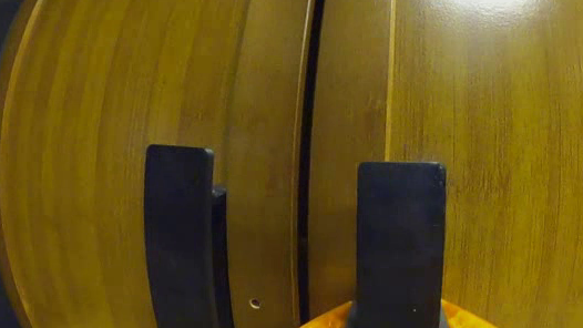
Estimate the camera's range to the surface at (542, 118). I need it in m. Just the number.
0.127
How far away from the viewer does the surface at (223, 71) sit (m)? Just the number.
0.169
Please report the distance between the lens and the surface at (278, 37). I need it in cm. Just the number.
16.3
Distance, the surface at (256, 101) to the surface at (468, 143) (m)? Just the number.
0.098
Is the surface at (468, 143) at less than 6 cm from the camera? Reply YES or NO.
NO.
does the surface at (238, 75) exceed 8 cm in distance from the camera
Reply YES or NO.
YES.
